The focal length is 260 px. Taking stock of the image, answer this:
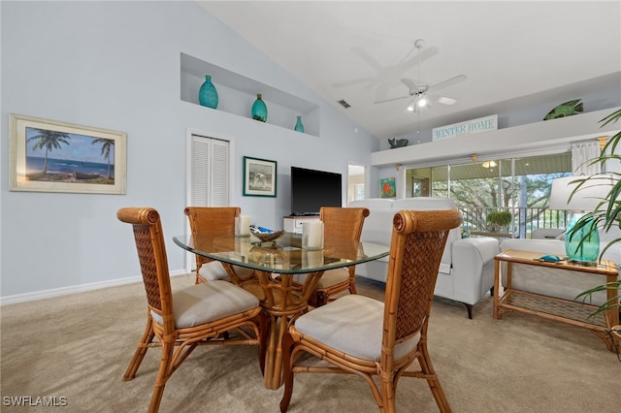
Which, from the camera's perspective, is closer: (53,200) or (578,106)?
(53,200)

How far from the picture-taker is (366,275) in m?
2.84

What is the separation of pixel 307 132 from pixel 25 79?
4076 millimetres

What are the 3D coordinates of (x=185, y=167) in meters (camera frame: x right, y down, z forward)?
(-1.72, -0.54, 3.59)

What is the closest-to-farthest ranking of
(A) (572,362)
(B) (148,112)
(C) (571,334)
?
1. (A) (572,362)
2. (C) (571,334)
3. (B) (148,112)

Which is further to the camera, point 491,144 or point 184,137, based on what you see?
point 491,144

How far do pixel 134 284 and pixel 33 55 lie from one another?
255 cm

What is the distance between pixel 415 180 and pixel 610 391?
572 centimetres

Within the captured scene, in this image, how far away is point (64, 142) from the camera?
8.95 feet

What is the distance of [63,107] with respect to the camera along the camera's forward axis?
8.94 feet

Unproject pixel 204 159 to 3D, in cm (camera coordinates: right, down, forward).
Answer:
(-156, -69, 382)

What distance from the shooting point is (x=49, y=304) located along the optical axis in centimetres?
242

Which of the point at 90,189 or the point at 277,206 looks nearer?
the point at 90,189

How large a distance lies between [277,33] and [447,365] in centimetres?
450

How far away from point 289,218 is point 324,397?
3302 mm

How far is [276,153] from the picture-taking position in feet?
15.2

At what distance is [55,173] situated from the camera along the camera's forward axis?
2.68 m

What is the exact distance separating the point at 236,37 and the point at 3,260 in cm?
398

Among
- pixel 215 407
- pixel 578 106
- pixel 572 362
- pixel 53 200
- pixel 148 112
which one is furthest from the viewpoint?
pixel 578 106

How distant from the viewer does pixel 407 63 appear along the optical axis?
4008mm

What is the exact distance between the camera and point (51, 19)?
8.71 feet

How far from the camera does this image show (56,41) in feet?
8.79

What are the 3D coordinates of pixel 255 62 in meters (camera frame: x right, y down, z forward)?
(-0.91, -2.40, 4.32)
